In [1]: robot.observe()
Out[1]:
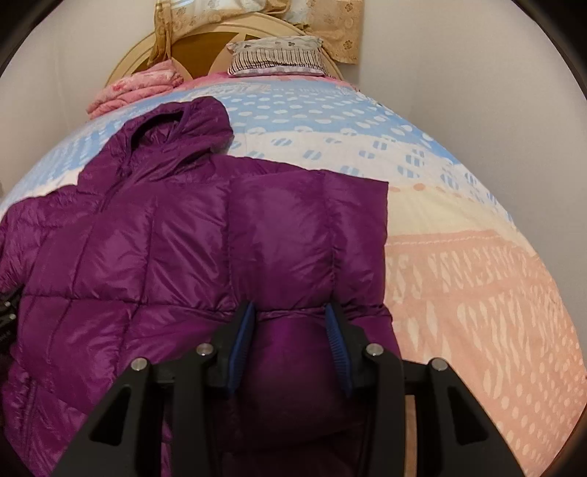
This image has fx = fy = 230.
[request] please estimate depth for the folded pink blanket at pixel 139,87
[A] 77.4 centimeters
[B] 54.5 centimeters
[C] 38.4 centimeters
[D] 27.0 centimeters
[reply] A
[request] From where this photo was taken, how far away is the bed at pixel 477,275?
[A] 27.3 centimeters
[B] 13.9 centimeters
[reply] B
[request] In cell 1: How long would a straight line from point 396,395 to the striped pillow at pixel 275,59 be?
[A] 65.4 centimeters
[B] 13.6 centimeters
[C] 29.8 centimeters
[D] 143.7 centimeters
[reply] D
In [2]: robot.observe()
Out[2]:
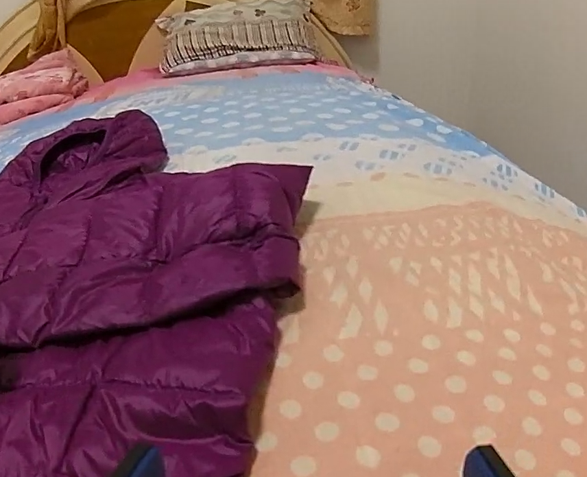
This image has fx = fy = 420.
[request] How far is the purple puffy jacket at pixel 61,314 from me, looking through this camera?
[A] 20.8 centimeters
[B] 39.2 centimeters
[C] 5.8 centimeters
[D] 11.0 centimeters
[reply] A
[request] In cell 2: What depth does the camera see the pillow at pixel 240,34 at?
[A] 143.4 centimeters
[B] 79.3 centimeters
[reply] A
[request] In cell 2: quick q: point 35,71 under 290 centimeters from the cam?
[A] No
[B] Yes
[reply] B
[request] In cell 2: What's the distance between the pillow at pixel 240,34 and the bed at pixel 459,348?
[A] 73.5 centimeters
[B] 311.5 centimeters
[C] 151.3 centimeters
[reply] C
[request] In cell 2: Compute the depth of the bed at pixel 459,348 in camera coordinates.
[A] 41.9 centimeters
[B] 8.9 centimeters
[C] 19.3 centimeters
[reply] C
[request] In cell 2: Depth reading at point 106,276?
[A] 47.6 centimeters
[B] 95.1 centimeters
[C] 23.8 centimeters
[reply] C
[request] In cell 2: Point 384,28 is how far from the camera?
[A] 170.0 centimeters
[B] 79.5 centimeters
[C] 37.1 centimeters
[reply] A
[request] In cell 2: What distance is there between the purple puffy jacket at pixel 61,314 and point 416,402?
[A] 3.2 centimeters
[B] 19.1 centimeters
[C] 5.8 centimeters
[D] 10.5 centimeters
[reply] B
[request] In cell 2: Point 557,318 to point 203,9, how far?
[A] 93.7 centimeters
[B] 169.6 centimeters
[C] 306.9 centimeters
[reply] B
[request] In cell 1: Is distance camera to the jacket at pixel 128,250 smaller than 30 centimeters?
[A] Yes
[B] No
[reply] A
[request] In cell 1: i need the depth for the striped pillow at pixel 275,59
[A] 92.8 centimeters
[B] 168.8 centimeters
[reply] A
